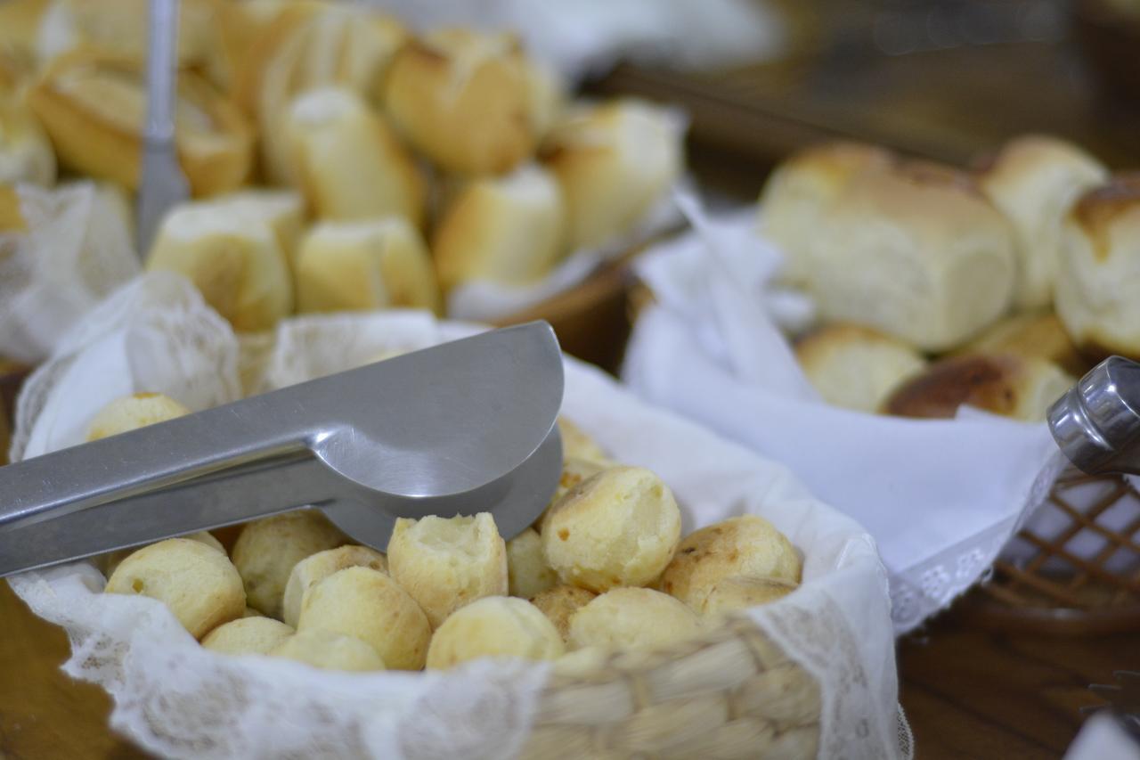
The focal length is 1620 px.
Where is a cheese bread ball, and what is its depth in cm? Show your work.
Position in the image: (183, 582)
Edges: (121, 563), (244, 602)
Apparent size = √((244 − 121)² + (602 − 563)²) = 129 px
Real size ≈ 4.0 cm
Distance = focal length × real size ÷ apparent size = 1620 × 4.0 ÷ 129 = 50.2 cm
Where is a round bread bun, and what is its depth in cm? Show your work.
Position in the image: (981, 388)
Edges: (891, 395), (1073, 381)
Apparent size = √((1073 − 891)² + (395 − 381)²) = 183 px
Real size ≈ 6.8 cm
Distance = focal length × real size ÷ apparent size = 1620 × 6.8 ÷ 183 = 60.2 cm
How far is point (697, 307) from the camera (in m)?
0.694
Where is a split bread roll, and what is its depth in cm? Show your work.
Position in the image: (117, 122)
Edges: (29, 93), (251, 154)
Apparent size = √((251 − 29)² + (154 − 93)²) = 230 px
Real size ≈ 10.3 cm
Distance = focal length × real size ÷ apparent size = 1620 × 10.3 ÷ 230 = 72.5 cm
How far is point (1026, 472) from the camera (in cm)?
55.1
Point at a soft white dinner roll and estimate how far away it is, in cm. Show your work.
Position in the image: (915, 256)
Edges: (817, 240), (1014, 272)
Apparent size = √((1014 − 817)² + (272 − 240)²) = 200 px
Real size ≈ 8.3 cm
Distance = focal length × real size ÷ apparent size = 1620 × 8.3 ÷ 200 = 67.2 cm
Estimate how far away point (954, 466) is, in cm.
56.4
